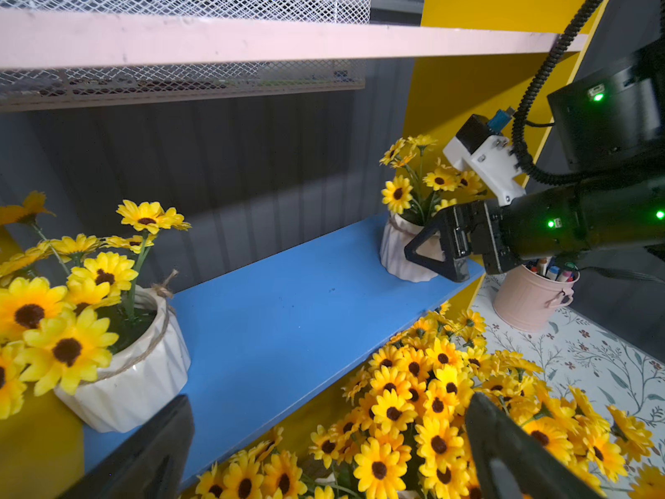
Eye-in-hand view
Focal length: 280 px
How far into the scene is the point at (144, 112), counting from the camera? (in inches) 14.2
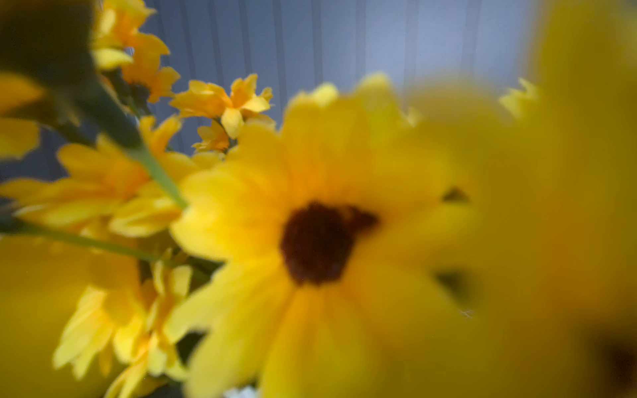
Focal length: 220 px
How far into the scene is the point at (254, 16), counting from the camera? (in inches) 14.6
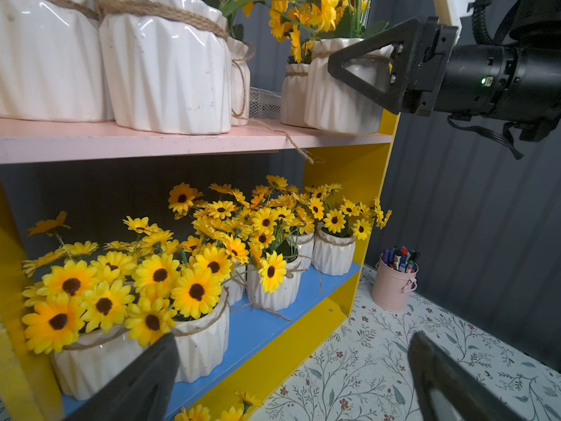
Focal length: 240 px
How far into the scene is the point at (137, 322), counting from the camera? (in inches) 6.8
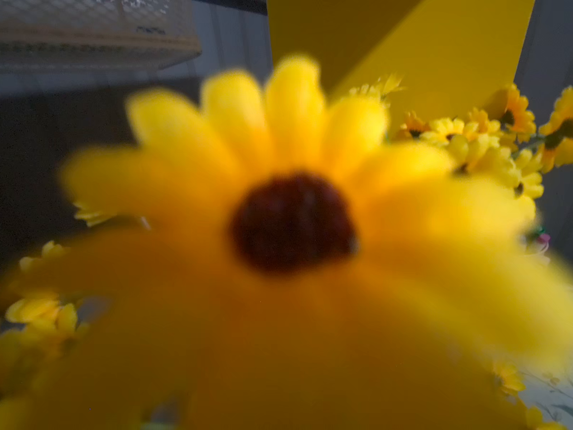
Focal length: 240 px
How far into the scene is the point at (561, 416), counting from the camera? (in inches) 10.2
